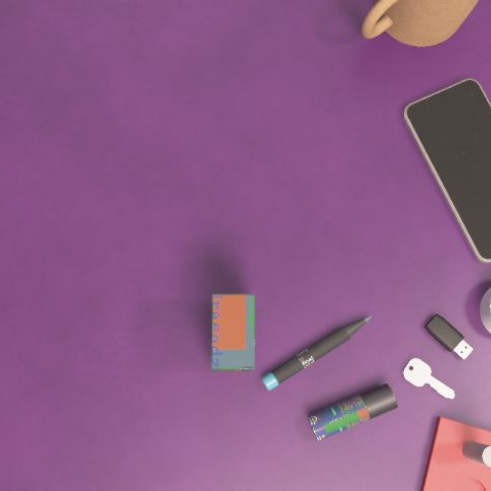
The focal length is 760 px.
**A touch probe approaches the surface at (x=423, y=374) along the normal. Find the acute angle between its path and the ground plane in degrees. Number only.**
89

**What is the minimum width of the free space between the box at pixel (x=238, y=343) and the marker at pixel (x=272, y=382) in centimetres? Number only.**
0.9

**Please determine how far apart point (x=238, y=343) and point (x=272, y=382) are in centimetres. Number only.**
8.9

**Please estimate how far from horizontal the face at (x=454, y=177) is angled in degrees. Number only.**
0

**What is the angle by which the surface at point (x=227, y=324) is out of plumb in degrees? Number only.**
90

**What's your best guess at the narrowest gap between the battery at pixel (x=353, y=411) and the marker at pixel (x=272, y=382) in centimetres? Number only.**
3.4

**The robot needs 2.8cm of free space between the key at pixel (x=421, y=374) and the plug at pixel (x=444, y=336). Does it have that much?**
No.

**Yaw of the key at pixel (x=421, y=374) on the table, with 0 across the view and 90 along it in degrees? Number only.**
34

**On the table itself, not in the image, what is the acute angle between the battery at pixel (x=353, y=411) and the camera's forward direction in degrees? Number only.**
63

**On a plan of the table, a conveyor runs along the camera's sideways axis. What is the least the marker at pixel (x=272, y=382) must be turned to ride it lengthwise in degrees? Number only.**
32

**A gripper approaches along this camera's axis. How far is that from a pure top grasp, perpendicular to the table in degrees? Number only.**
10

